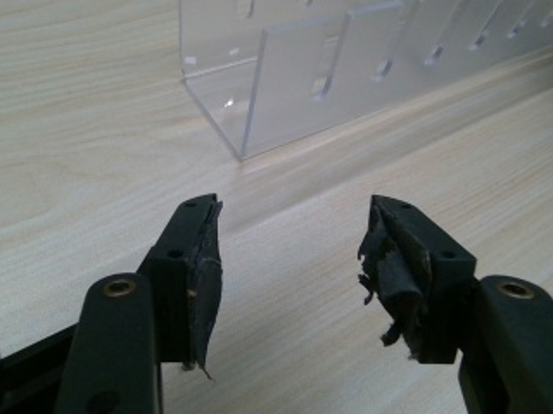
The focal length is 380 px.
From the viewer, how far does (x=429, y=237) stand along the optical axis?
8.1cm

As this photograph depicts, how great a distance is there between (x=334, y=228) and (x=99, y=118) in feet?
0.409

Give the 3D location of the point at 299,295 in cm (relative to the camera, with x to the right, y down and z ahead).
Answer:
(0.9, 3.5, 14.8)

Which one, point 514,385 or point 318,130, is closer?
point 514,385

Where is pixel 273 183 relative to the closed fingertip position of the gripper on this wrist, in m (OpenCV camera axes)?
(-0.007, -0.017, 0.064)

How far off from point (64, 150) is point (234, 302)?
103 millimetres

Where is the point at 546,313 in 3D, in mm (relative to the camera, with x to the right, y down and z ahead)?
(45, 18, 63)

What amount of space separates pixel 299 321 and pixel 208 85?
0.135 metres

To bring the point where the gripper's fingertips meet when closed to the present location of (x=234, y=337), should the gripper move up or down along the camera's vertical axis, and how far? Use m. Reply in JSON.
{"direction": "down", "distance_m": 0.041}

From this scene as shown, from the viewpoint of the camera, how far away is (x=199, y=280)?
7.7 centimetres

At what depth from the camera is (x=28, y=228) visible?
0.140 meters

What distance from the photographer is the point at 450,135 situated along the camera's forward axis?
0.730 feet

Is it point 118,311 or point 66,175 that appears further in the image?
point 66,175

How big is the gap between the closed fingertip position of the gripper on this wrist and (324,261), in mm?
51

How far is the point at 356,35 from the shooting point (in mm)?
145

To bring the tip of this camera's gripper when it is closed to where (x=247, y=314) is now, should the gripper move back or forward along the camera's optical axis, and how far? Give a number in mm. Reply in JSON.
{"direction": "forward", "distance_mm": 27}

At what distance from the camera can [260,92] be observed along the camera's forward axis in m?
0.139

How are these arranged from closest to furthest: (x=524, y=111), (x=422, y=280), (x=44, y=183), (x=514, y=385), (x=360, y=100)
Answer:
1. (x=514, y=385)
2. (x=422, y=280)
3. (x=44, y=183)
4. (x=360, y=100)
5. (x=524, y=111)

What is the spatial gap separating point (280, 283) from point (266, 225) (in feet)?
0.089

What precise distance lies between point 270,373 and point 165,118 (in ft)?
0.425

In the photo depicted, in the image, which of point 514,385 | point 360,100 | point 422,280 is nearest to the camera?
point 514,385

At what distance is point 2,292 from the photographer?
126 millimetres

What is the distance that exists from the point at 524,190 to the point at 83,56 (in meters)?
0.253

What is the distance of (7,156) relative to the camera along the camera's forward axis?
0.157 m

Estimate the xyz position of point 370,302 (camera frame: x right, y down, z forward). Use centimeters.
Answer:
(3.7, 3.8, 15.1)

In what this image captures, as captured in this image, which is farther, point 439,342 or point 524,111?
point 524,111

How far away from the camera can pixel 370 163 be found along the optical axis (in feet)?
0.645
